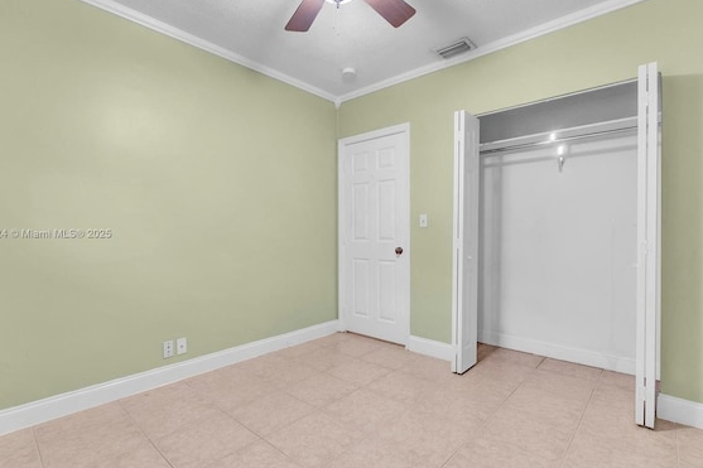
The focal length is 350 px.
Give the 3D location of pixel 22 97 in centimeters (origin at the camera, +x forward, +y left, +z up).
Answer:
(217, 202, 84)

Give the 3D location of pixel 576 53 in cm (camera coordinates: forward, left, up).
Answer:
(263, -169, 135)

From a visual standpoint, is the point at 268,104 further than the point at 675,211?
Yes

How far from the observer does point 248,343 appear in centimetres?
331

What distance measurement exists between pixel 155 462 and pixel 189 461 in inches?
6.8

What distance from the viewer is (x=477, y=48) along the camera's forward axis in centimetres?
307

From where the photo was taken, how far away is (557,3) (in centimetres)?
249

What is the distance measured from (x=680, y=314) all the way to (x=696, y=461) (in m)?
0.85

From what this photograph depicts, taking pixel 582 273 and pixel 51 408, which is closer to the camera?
pixel 51 408

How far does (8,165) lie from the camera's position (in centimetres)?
213

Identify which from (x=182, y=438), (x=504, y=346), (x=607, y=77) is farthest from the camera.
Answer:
(x=504, y=346)

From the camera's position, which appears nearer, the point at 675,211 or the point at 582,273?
the point at 675,211

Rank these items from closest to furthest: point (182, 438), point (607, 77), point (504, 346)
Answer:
point (182, 438), point (607, 77), point (504, 346)

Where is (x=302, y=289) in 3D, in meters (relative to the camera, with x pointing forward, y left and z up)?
(3.84, 0.54, -0.61)

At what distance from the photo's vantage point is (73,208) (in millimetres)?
2362

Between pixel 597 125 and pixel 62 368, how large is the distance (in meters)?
4.28

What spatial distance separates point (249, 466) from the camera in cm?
180

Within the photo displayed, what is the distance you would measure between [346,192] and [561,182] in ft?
7.24

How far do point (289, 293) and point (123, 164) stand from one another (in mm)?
1891

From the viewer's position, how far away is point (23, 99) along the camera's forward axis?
2.17m

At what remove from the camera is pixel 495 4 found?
250 centimetres

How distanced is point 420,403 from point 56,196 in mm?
2798

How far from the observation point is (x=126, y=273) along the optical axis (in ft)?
8.49
